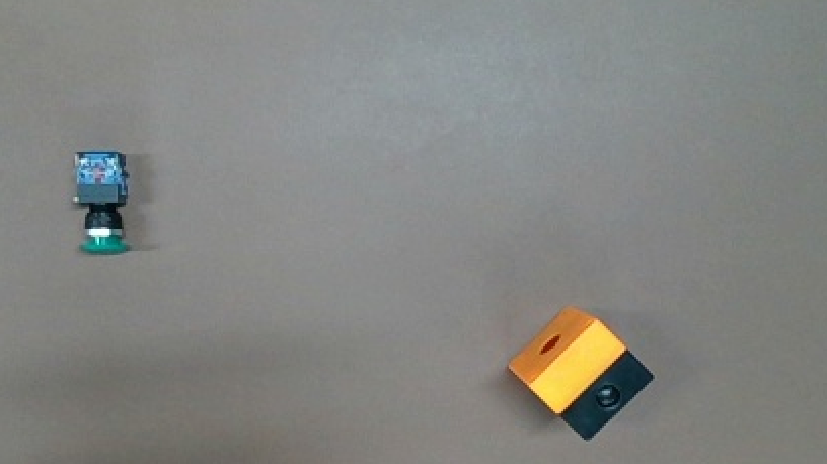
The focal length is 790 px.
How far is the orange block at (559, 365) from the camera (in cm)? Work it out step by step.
Real size ≈ 7.2 cm
Edges: (534, 391), (602, 322)
Apparent size = sqrt((602 - 534)^2 + (391 - 322)^2) = 97 px
Distance = focal length * real size / apparent size = 790 * 7.2 / 97 = 58.6 cm
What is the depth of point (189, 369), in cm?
66.3
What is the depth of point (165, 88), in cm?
62.2
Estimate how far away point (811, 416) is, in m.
0.668
